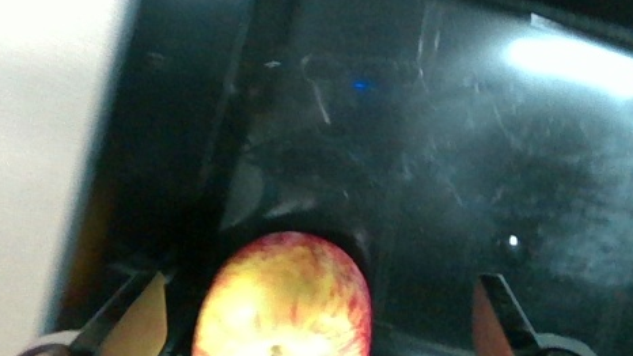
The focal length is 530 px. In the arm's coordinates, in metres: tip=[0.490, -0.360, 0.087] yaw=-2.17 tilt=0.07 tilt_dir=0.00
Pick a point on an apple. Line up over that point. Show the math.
Apple: at (281, 329)
Going straight down, the gripper lands at: (330, 259)
Offset right in the picture ≈ -0.016 m
Offset up in the picture ≈ -0.018 m
Picture right, in the arm's axes = (cos(yaw), sin(yaw)) = (cos(-2.17), sin(-2.17)) = (-0.564, -0.826)
Picture up, in the arm's axes = (-sin(yaw), cos(yaw)) = (0.826, -0.564)
Move = offset right × picture right + offset up × picture up = -0.016 × (-0.564, -0.826) + (-0.018) × (0.826, -0.564) = (-0.006, 0.023) m
New position = tip + move = (0.490, -0.360) + (-0.006, 0.023) = (0.484, -0.337) m
Distance to move = √((-0.006)² + 0.023²) = 0.024 m
Lined up already (within 0.02 m)? 0.024 ≥ 0.02, so no
